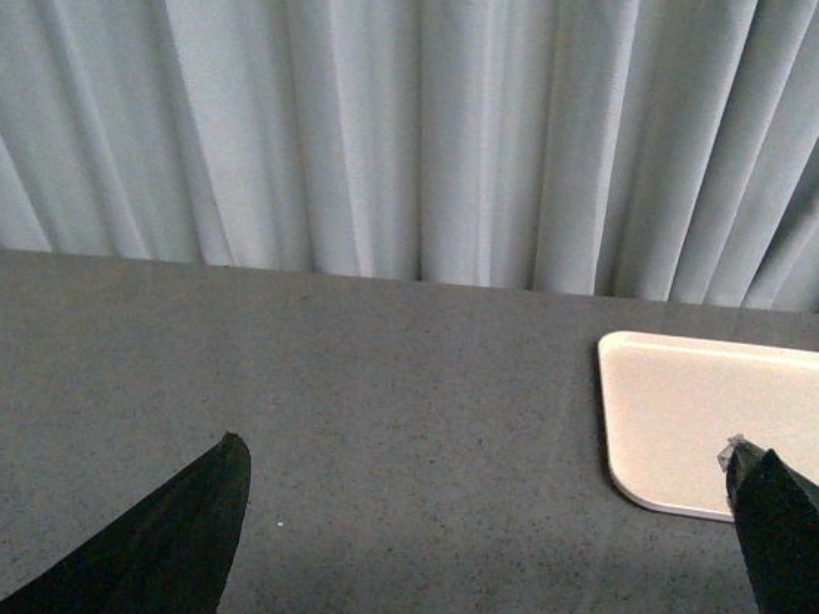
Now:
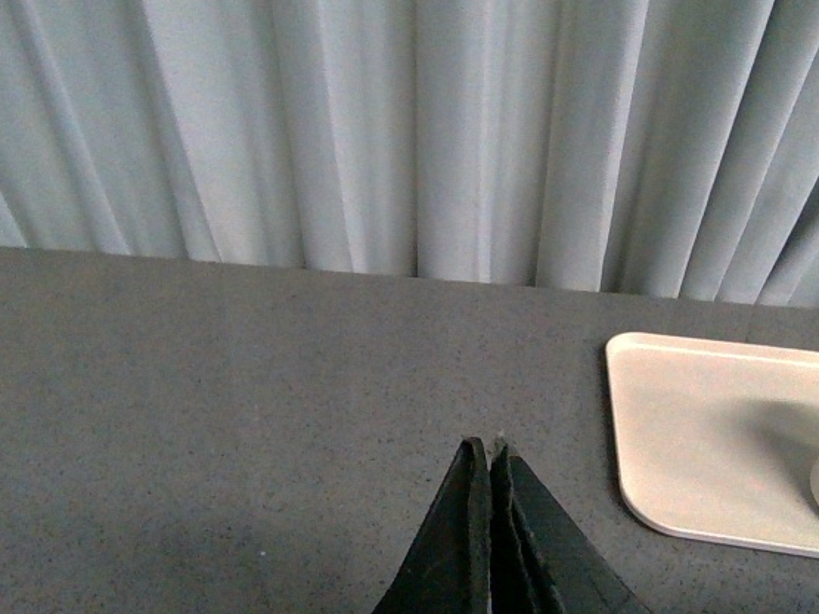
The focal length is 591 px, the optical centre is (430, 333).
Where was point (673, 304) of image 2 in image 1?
[663, 307]
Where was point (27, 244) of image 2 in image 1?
[51, 248]
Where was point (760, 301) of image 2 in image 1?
[745, 305]
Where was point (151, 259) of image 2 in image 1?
[169, 263]
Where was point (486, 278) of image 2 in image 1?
[486, 282]
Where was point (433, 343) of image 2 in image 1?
[436, 340]
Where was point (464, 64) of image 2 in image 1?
[466, 80]
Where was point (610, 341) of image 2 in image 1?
[602, 340]
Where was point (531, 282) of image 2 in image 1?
[529, 286]
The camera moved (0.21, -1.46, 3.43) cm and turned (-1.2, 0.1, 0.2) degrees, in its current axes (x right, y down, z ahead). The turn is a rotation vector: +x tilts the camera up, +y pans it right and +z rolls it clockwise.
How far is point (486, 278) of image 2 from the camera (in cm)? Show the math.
In image 1: (486, 282)
Lens distortion: small
Without the rotation = (486, 282) rotated by (1.2, -0.1, -0.2) degrees = (485, 269)
Shift in y = 269 − 278 = -9 px, too small to triangulate
Depth by eye ≈ 67.0 cm
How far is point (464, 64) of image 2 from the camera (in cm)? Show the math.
In image 1: (466, 80)
Lens distortion: small
Without the rotation = (466, 80) rotated by (1.2, -0.1, -0.2) degrees = (464, 65)
Shift in y = 65 − 64 = 1 px, too small to triangulate
Depth by eye ≈ 51.5 cm
